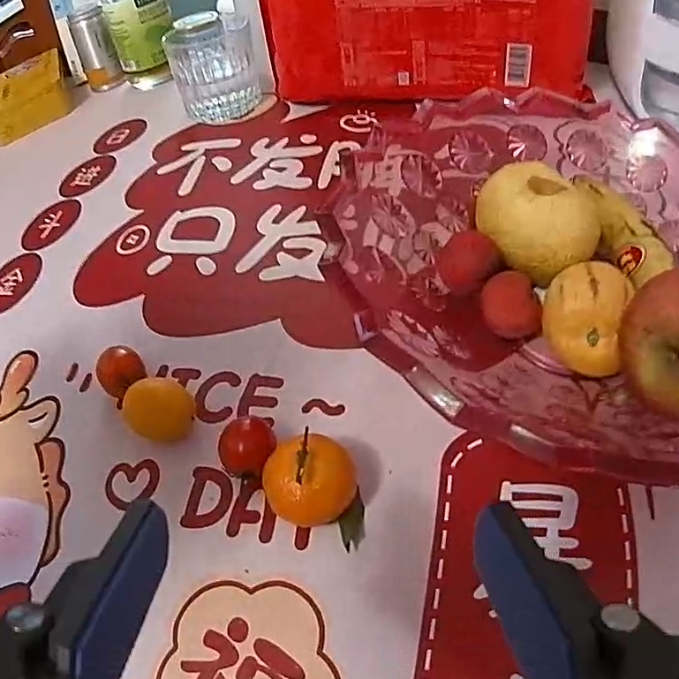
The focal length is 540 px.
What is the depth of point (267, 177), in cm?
38.9
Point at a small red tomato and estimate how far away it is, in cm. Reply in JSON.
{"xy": [245, 445], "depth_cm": 23.5}
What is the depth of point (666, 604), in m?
0.184
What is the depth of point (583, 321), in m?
0.223
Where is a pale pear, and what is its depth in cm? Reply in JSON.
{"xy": [534, 220], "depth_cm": 24.9}
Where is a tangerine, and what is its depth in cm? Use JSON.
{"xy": [310, 479], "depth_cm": 20.9}
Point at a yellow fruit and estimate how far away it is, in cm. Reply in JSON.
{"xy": [157, 410], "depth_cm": 24.7}
